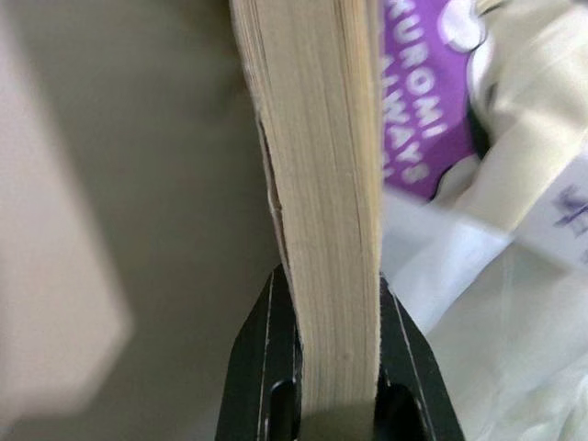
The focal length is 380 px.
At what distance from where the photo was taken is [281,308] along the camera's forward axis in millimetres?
79

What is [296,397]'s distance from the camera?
0.218 feet

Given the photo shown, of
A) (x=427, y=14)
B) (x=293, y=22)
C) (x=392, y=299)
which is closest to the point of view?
(x=293, y=22)

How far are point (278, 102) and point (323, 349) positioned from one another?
0.139 ft

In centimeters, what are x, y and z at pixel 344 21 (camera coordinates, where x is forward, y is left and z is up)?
(5.8, -0.7, 3.0)

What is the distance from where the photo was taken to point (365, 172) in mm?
61

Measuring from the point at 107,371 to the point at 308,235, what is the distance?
0.230 ft

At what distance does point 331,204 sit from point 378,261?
0.012 meters

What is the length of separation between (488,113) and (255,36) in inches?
5.40

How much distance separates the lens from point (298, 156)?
62 mm

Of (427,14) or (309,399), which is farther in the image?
(427,14)

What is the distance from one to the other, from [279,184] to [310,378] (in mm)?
35

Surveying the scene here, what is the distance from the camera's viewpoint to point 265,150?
68 mm

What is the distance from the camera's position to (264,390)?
64 mm

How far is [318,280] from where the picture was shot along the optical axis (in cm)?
6.4

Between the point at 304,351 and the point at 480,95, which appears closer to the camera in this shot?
the point at 304,351

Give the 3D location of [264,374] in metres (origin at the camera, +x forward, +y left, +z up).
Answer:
(0.067, 0.006, -0.027)

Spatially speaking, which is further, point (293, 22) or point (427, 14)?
point (427, 14)

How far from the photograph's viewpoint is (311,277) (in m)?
0.064

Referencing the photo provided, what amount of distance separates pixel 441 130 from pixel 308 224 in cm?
12.3

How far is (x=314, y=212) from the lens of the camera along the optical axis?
0.206ft

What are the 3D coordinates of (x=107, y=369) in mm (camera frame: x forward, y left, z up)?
(96, 48, -38)

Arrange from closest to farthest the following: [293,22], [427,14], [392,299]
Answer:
[293,22] → [392,299] → [427,14]
